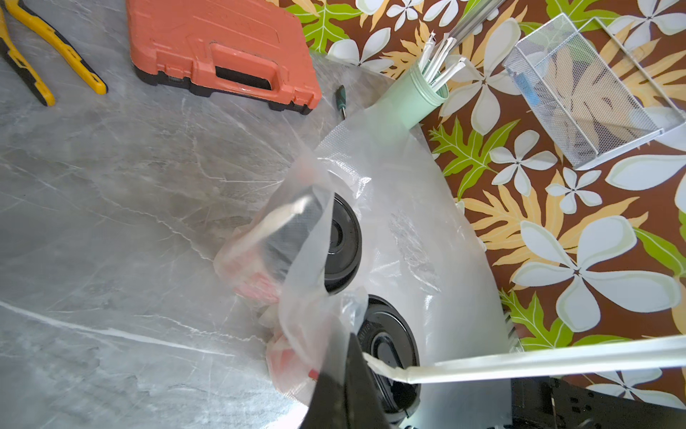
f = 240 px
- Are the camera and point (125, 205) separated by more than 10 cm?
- Yes.
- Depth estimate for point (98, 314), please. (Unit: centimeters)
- Roughly 22.7 cm.
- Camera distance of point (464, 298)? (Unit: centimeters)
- Roughly 59.0 cm.
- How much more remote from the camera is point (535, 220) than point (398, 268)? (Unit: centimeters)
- Roughly 12.6 cm.
